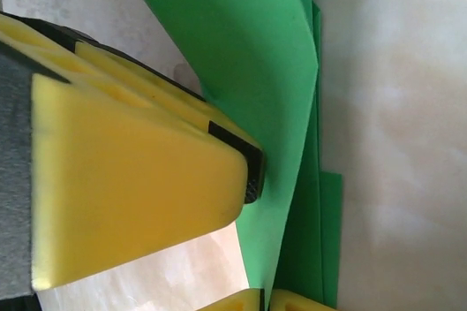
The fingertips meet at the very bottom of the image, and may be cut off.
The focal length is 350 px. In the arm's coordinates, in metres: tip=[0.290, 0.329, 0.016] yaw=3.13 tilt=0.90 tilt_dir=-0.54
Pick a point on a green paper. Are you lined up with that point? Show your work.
Green paper: at (273, 92)
Spot straight below the gripper: (280, 300)
Offset right in the image ≈ 0.002 m
Offset up in the image ≈ 0.057 m
Image right, in the arm's axes = (cos(yaw), sin(yaw)) = (cos(3.13), sin(3.13)) = (-1.000, 0.012)
Image up, in the arm's axes = (-sin(yaw), cos(yaw)) = (-0.012, -1.000)
Move = offset right × image right + offset up × image up = 0.002 × (-1.000, 0.012) + 0.057 × (-0.012, -1.000) = (-0.003, -0.057) m
Goal = tip + move = (0.290, 0.329) + (-0.003, -0.057) = (0.287, 0.272) m
Length of the move = √((-0.003)² + (-0.057)²) = 0.057 m
Lined up (within 0.02 m)? 0.057 ≥ 0.02, so no
